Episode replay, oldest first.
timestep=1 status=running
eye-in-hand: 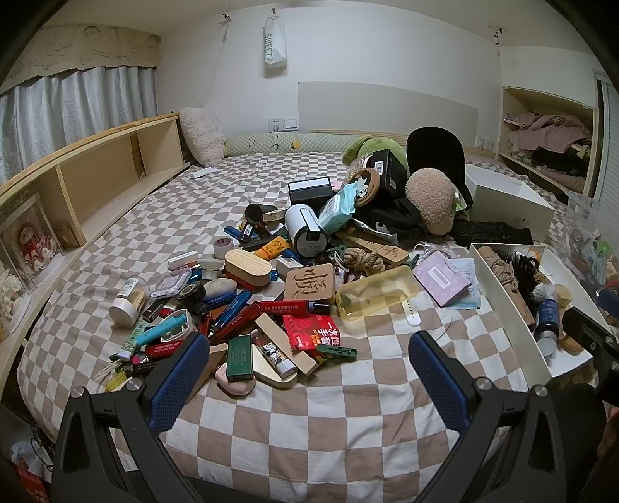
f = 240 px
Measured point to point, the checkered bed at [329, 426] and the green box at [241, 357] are one hundred twenty-four millimetres apart.
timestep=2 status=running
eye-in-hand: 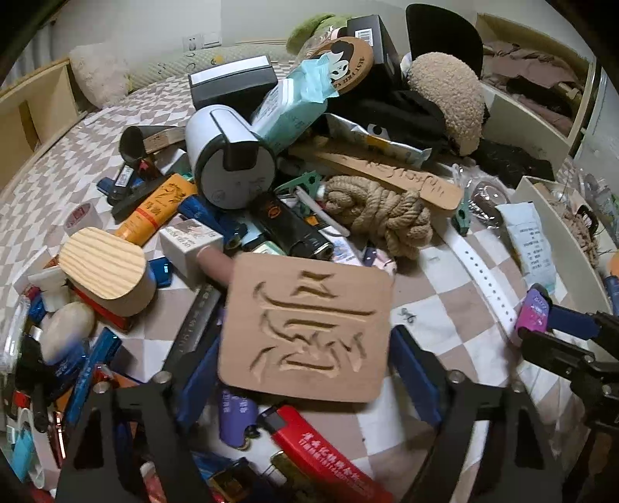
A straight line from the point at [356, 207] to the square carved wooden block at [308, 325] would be eighty-seven millimetres long.
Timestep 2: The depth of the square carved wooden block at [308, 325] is one hundred millimetres.
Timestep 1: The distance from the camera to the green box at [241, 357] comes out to two hundred fifty millimetres.
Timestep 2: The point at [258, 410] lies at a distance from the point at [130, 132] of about three hundred three millimetres.
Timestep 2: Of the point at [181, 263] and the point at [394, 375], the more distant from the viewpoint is the point at [181, 263].
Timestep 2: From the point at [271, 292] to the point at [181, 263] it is seventy-three millimetres.
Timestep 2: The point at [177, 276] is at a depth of one hundred fifty-two millimetres.
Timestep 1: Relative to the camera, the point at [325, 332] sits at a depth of two hundred eighty-three millimetres.
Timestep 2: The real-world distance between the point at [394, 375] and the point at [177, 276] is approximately one hundred fifty-four millimetres.
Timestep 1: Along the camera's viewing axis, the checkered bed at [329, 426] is two hundred two millimetres out.
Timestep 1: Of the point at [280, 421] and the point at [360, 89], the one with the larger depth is the point at [360, 89].
